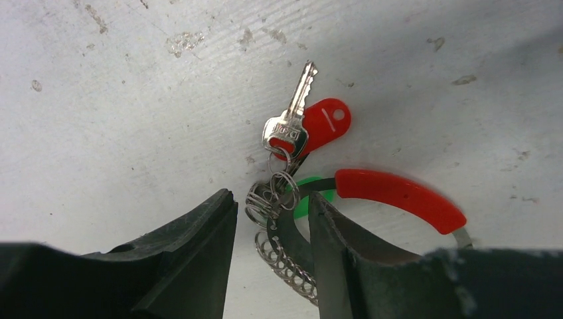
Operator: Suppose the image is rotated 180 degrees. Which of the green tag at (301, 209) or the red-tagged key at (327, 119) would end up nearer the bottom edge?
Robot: the red-tagged key
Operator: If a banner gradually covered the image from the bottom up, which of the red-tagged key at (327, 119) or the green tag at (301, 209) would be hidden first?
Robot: the green tag
